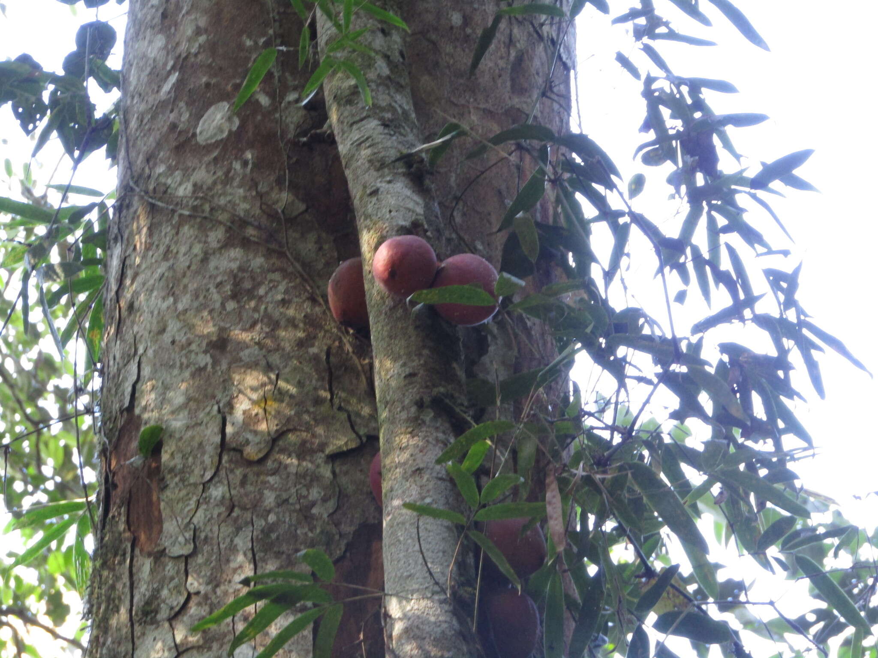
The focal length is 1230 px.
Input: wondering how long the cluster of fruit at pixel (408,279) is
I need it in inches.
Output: 6.9
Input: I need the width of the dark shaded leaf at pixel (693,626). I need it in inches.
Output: 1.2
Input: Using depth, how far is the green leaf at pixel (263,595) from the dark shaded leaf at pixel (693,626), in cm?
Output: 46.3
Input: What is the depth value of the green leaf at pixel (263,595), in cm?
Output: 115.0
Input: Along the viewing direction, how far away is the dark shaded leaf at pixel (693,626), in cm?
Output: 130.0
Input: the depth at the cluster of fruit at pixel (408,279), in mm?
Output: 1276
